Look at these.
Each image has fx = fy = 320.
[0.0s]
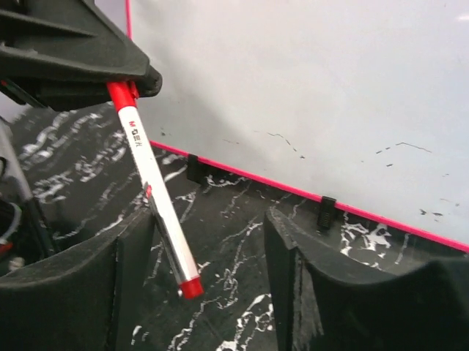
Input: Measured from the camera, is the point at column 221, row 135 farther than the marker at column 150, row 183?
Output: Yes
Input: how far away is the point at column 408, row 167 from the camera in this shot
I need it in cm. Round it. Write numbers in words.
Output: Twenty-five centimetres
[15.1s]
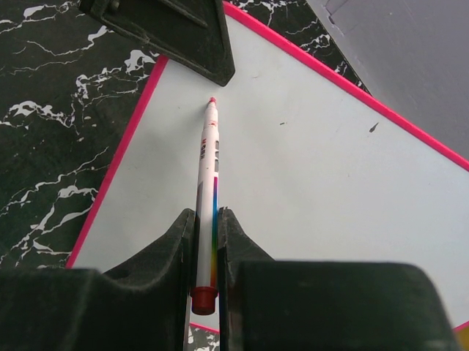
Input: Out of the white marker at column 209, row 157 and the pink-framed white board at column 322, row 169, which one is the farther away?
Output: The pink-framed white board
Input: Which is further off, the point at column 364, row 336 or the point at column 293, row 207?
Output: The point at column 293, row 207
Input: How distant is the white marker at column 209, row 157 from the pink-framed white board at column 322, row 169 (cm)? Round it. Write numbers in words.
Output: Eleven centimetres
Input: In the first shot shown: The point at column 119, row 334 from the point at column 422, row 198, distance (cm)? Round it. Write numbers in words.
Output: Twenty-five centimetres
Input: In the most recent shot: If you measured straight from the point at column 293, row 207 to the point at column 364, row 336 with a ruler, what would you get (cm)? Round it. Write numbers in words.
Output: Twenty-three centimetres
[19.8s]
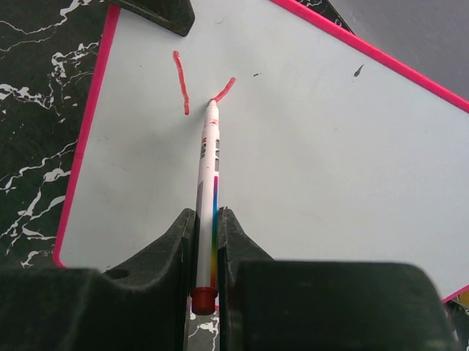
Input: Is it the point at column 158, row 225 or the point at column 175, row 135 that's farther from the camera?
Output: The point at column 158, row 225
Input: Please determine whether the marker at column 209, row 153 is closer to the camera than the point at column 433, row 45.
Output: Yes
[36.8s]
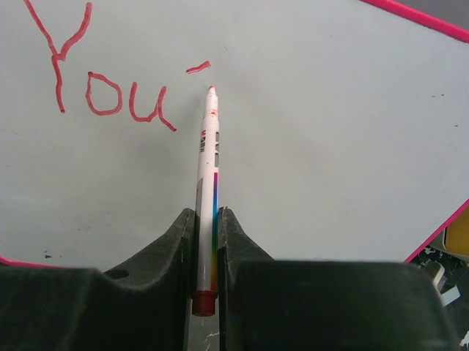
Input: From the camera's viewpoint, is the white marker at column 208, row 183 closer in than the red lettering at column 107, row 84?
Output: Yes
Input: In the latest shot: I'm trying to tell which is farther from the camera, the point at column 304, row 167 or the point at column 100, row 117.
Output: The point at column 304, row 167
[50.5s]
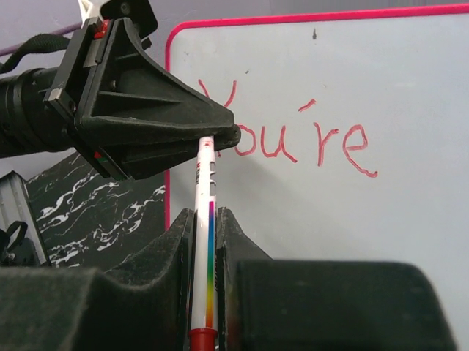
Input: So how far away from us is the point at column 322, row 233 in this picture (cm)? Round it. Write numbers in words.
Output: Twenty-eight centimetres
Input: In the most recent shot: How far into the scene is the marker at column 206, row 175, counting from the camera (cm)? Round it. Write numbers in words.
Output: Fifteen centimetres
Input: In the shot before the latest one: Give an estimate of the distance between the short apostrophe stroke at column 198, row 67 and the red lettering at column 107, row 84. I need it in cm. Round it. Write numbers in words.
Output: Six centimetres
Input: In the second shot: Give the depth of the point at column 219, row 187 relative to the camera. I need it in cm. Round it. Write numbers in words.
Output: Twenty-four centimetres
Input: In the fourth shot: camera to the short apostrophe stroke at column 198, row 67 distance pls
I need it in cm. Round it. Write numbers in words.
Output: Nineteen centimetres
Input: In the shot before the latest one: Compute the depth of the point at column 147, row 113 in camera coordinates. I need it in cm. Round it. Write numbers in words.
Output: Twenty-one centimetres
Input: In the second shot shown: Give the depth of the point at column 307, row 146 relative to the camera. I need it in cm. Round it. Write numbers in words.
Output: Twenty-two centimetres
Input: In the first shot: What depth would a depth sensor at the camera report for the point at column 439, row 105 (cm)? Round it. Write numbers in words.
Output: Twenty-three centimetres
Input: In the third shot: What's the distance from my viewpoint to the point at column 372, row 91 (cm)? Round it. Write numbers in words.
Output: Twenty centimetres
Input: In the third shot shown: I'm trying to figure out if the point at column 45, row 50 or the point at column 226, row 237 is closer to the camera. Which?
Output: The point at column 226, row 237
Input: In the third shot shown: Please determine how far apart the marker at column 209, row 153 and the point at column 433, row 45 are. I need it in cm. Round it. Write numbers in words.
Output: Fifty-three centimetres
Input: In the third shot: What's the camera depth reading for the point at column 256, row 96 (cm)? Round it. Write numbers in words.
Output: Twenty centimetres
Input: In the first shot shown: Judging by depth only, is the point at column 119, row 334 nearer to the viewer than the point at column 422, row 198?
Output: Yes
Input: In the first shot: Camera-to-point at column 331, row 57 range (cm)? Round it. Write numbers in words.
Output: Twenty-six centimetres
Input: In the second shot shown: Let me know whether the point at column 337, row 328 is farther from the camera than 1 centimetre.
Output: Yes
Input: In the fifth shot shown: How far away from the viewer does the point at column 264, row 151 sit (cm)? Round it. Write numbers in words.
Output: Twenty-eight centimetres
